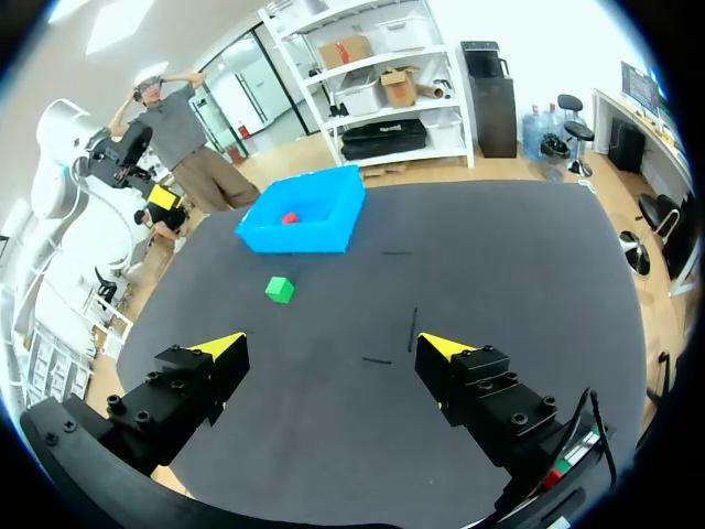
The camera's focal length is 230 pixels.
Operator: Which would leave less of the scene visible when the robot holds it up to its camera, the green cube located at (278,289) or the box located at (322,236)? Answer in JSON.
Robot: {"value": "the box"}
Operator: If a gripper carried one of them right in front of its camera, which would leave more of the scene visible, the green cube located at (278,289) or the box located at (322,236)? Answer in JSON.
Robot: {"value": "the green cube"}
